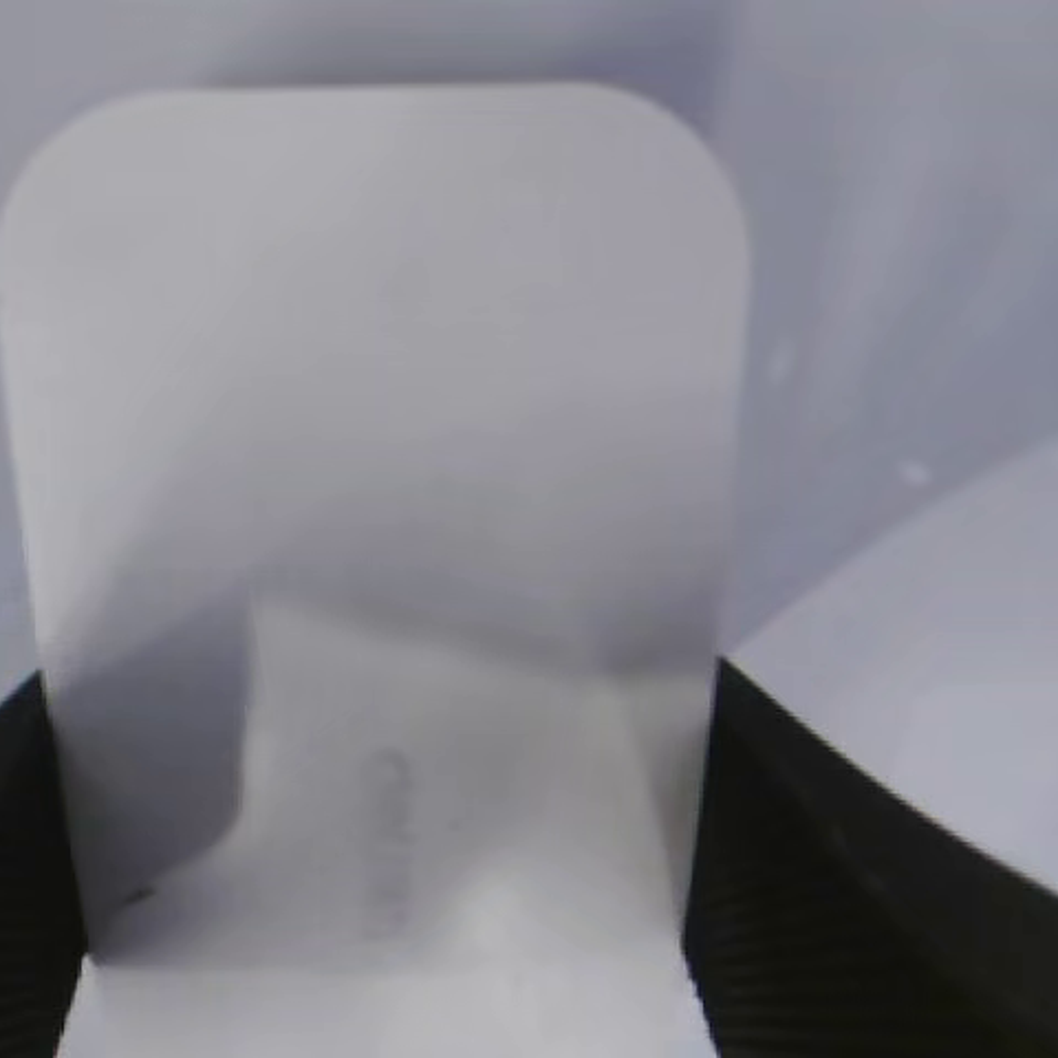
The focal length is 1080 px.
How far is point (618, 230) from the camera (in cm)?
8.7
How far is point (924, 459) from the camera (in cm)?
13.4
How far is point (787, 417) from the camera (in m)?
0.13
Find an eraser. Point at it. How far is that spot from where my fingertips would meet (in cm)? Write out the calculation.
Where the fingertips would meet: pixel (382, 715), depth ≈ 12.1 cm
Eraser: pixel (364, 488), depth ≈ 9.3 cm
Forward = object depth - fingertip depth = 9.3 - 12.1 = -2.8 cm
Right of the fingertips ≈ -0.1 cm
Down from the fingertips ≈ -2.5 cm
Distance = √(forward² + right² + down²) = √((-2.8)² + (-0.1)² + (-2.5)²) = 3.8 cm
